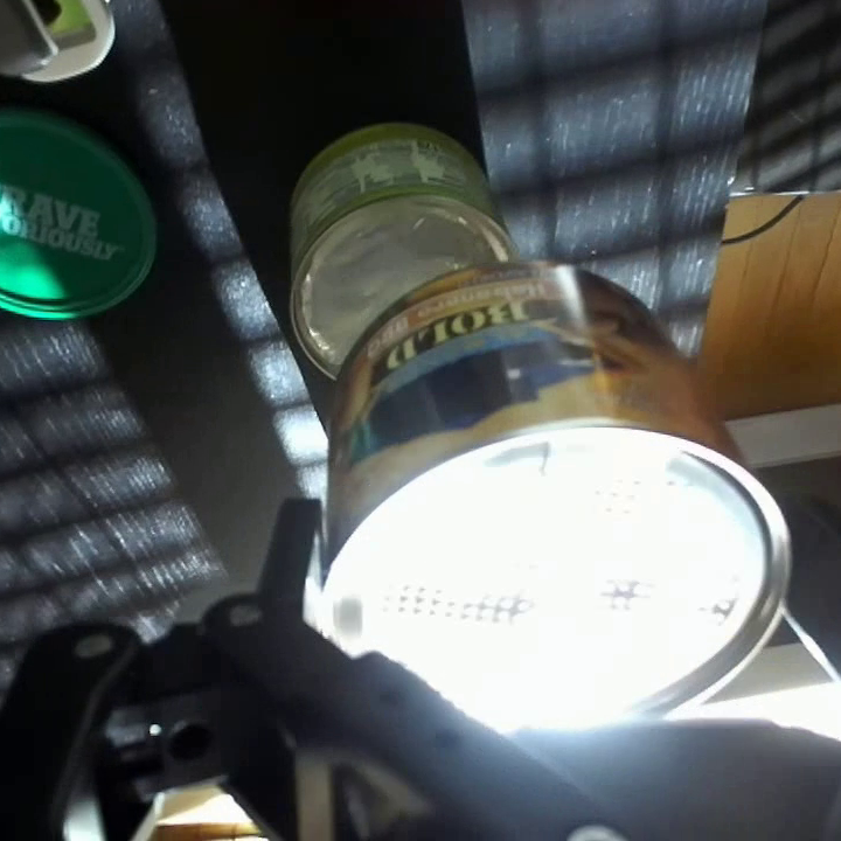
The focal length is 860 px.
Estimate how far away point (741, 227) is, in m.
1.28
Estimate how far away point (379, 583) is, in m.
0.15
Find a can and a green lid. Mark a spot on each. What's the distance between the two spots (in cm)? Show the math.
Can: pixel (396, 223), depth ≈ 29.8 cm
Green lid: pixel (33, 212), depth ≈ 32.9 cm
Gap in the image plane ≈ 14.0 cm
Depth gap = 32.9 - 29.8 = 3.1 cm
Total distance = sqrt(gap in the image plane^2 + depth gap^2) = sqrt(14.0^2 + 3.1^2) = 14.3 cm
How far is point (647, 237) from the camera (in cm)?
37.9
